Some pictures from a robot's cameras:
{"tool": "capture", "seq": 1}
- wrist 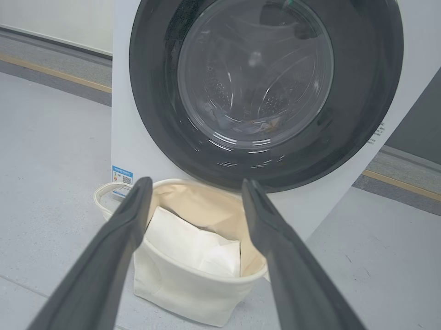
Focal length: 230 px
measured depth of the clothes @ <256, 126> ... 52 centimetres
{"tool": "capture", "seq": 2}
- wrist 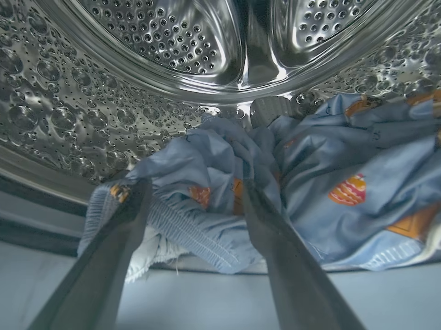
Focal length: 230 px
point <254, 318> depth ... 14 centimetres
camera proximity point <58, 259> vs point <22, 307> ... point <22, 307>
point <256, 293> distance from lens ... 14 centimetres
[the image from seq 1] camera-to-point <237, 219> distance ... 59 centimetres
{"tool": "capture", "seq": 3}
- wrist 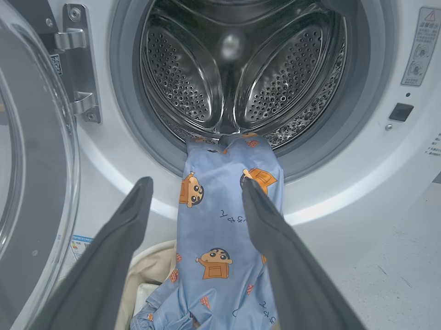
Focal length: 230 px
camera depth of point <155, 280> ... 40 centimetres
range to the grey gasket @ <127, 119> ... 29 centimetres
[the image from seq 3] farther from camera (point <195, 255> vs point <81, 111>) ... point <195, 255>
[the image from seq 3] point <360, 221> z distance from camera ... 38 centimetres
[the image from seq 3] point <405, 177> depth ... 32 centimetres
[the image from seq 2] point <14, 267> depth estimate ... 11 centimetres
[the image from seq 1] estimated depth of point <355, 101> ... 39 centimetres
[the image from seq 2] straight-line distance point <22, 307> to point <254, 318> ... 13 centimetres
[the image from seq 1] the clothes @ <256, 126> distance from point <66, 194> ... 62 centimetres
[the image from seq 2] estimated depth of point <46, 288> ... 12 centimetres
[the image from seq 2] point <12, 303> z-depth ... 10 centimetres
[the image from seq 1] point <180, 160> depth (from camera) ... 52 centimetres
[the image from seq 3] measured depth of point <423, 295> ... 61 centimetres
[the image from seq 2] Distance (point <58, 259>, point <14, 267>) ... 2 centimetres
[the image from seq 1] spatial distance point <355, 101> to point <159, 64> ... 36 centimetres
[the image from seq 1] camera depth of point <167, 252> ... 51 centimetres
